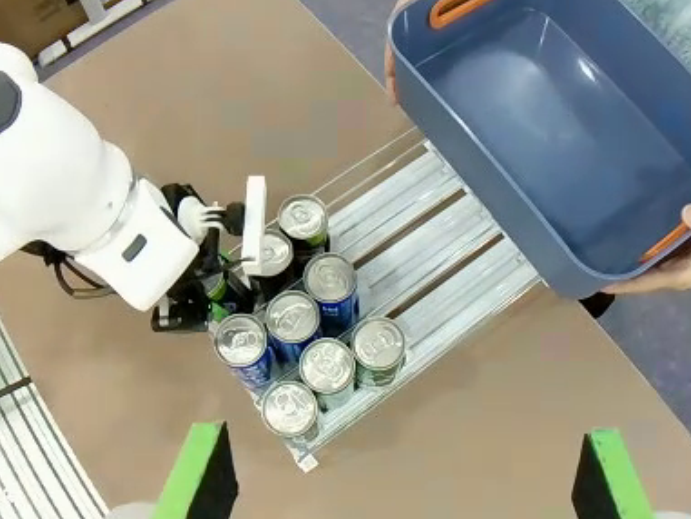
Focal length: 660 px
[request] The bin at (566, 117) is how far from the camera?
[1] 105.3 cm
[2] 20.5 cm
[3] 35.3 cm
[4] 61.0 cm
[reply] [4] 61.0 cm
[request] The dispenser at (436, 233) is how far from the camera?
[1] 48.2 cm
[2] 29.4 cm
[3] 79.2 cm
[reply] [3] 79.2 cm
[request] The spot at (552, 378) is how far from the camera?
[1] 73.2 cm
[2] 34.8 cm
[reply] [1] 73.2 cm
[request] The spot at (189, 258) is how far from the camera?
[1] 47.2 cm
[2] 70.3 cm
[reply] [1] 47.2 cm
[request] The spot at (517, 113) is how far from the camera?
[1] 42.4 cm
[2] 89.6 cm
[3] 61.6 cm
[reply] [3] 61.6 cm
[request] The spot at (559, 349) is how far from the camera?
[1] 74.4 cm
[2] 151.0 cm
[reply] [1] 74.4 cm
